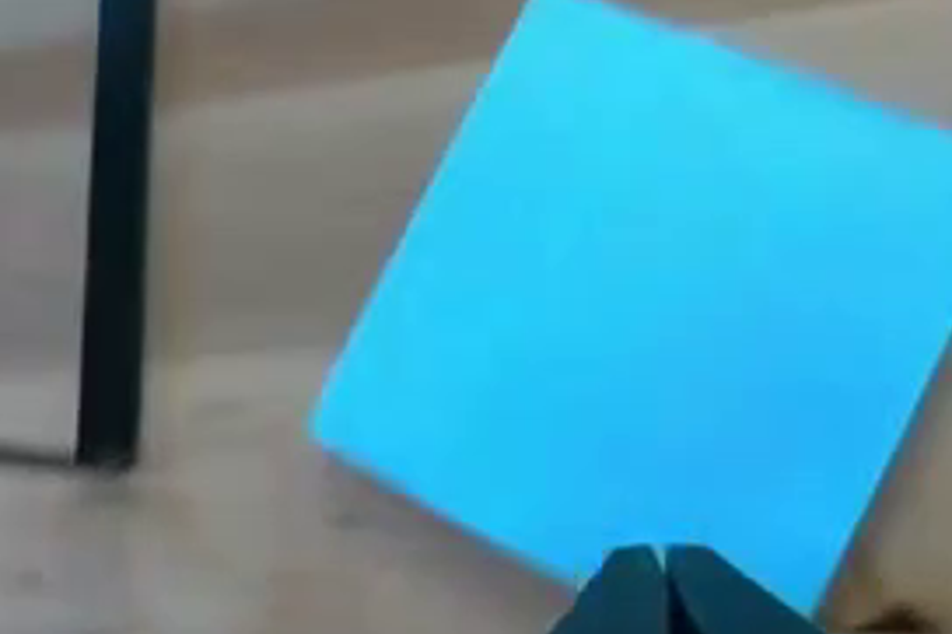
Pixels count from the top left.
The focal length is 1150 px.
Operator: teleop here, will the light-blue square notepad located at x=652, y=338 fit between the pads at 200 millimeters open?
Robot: yes
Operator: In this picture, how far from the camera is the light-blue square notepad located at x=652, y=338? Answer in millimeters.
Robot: about 160 millimeters
